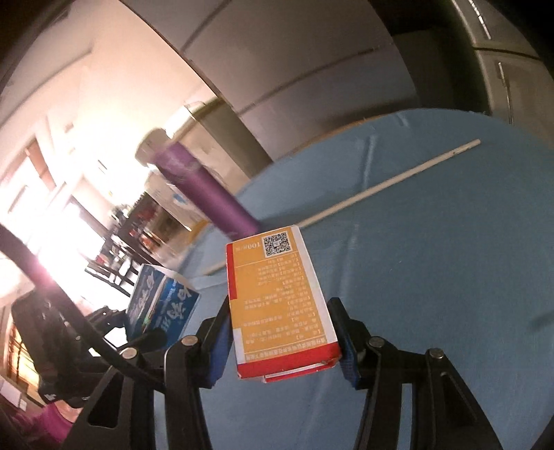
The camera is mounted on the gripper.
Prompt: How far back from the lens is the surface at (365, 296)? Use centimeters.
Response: about 20.2 centimeters

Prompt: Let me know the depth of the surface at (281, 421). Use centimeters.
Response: about 16.0 centimeters

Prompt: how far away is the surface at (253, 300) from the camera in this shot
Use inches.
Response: about 4.1 inches

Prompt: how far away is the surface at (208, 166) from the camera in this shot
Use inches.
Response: about 40.4 inches

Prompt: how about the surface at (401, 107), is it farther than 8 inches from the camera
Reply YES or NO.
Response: YES

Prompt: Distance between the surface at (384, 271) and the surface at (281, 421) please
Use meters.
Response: about 0.190 meters

